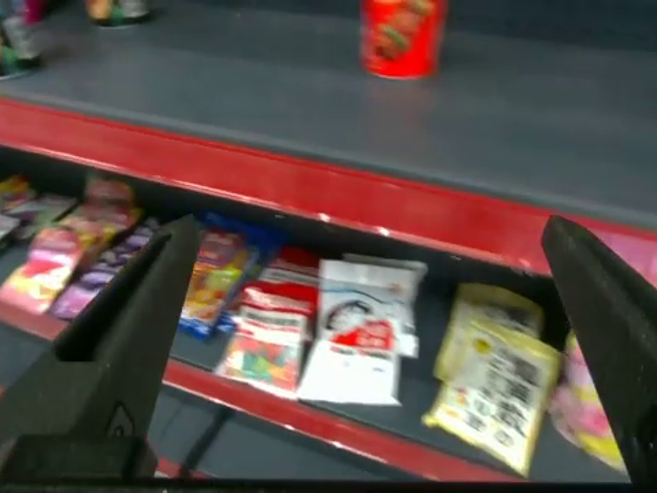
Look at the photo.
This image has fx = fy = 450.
Estimate the distance that separates the spot at (475, 180) and the spot at (578, 386). Measure in cm. 39.0cm
What distance separates the spot at (100, 106) from the camera in cm? 36.3cm
From where this photo was taken, how far away is the spot at (420, 66) in cm? 40.1cm
What distance separates the spot at (475, 180) from the camera in cm? 28.8cm
How far back from the spot at (548, 85) is the spot at (578, 386) along the optical axis in cm? 14.2cm
How far off is the spot at (571, 69) from whoever took this picture in cm? 42.3cm
If you measured straight from the spot at (100, 106) to the spot at (420, 66) with a ruler, what would you get in cm? 27.1cm
Check: the spot at (519, 338) nearer than 120cm to camera? yes
